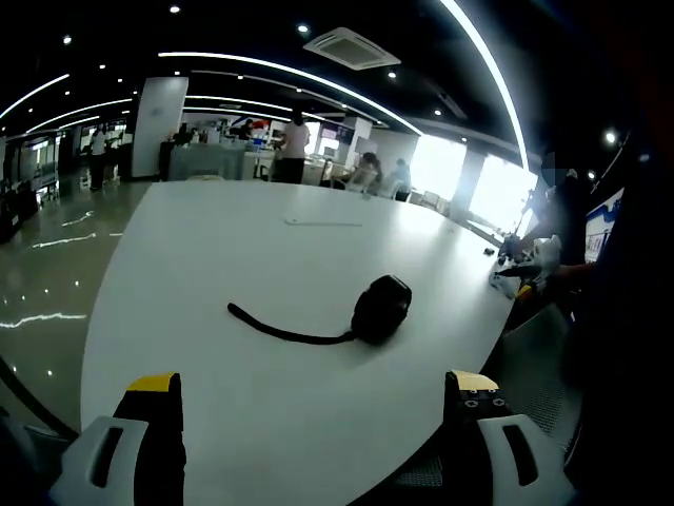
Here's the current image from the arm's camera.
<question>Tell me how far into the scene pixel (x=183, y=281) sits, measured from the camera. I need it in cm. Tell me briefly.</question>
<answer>The depth of pixel (x=183, y=281) is 30.7 centimeters.</answer>
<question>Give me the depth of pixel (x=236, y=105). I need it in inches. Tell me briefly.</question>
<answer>In this image, the depth of pixel (x=236, y=105) is roughly 185.0 inches.</answer>
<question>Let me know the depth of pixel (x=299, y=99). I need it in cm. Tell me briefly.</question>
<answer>Relative to the camera, pixel (x=299, y=99) sits at a depth of 499.9 centimeters.</answer>
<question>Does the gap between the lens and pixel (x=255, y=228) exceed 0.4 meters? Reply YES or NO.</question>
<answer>YES</answer>
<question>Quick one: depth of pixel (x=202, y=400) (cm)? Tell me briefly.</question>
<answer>The estimated depth of pixel (x=202, y=400) from the camera is 16.9 centimeters.</answer>
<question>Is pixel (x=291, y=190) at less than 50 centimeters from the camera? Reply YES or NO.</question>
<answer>NO</answer>
